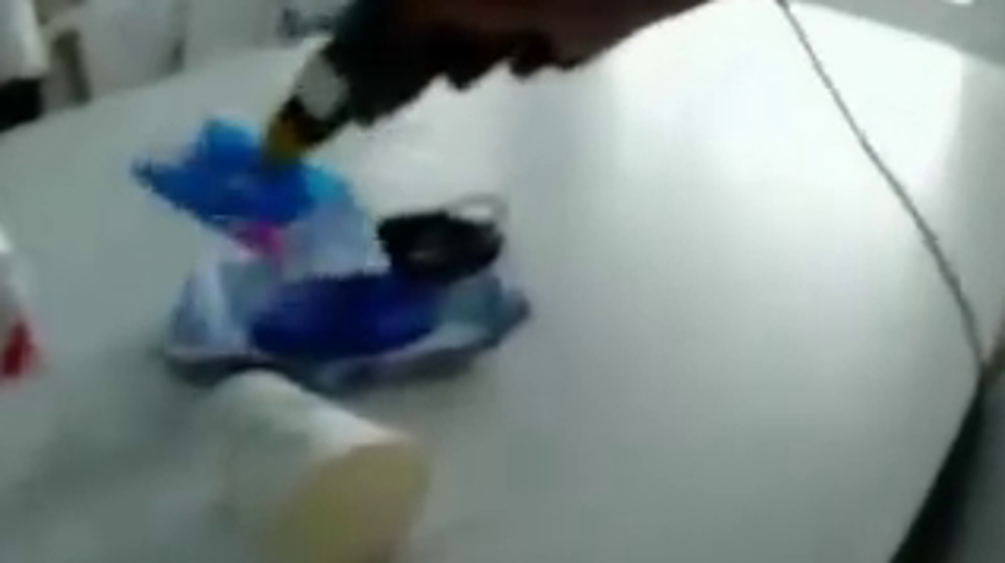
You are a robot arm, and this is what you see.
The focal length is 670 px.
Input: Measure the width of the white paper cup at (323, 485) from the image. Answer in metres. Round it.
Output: 0.08 m.
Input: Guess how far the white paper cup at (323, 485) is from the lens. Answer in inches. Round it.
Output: 9 in.
